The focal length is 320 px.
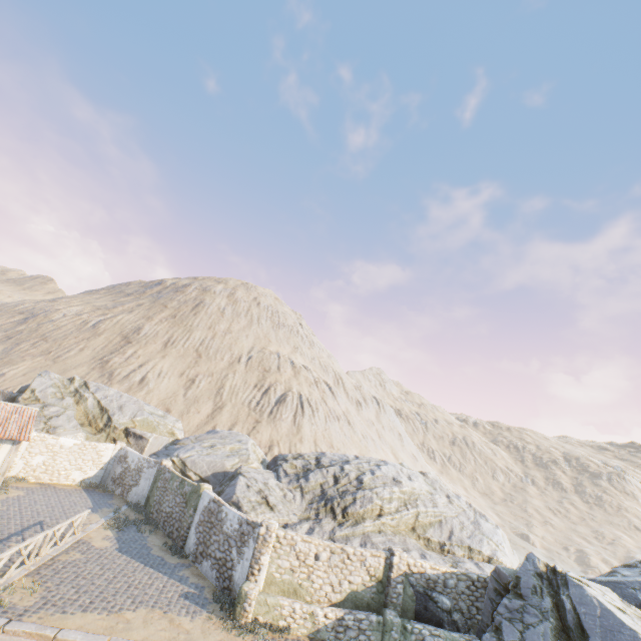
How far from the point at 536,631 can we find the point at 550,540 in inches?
3517

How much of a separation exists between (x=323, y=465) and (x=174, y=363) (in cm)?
4183

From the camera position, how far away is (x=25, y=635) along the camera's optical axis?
29.9ft

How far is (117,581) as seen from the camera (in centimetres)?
1282

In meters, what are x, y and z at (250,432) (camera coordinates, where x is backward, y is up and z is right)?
(-47.00, -16.38, -10.21)

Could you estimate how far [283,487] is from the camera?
72.2ft

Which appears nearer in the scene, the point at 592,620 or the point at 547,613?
the point at 592,620

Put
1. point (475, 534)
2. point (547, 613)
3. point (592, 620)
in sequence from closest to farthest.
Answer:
point (592, 620) < point (547, 613) < point (475, 534)

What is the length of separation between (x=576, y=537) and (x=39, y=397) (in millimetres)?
108372

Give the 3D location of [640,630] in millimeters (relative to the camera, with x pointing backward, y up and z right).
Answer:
(-9664, -9347, 9649)

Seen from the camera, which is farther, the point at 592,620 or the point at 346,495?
the point at 346,495

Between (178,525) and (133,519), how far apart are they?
3.26 metres

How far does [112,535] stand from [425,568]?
1579 cm

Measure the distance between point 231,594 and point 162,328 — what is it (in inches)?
2417

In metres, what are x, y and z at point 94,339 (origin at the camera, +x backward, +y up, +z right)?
(-58.66, -3.39, -41.33)

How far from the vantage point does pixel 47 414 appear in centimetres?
2619

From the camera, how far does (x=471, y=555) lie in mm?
18906

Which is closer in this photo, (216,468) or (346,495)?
(346,495)

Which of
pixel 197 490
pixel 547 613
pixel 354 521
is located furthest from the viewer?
pixel 354 521

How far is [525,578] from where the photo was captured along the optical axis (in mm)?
12234

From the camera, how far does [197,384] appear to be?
54625 millimetres

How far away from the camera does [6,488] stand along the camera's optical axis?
61.3ft

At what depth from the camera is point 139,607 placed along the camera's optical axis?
11.6m
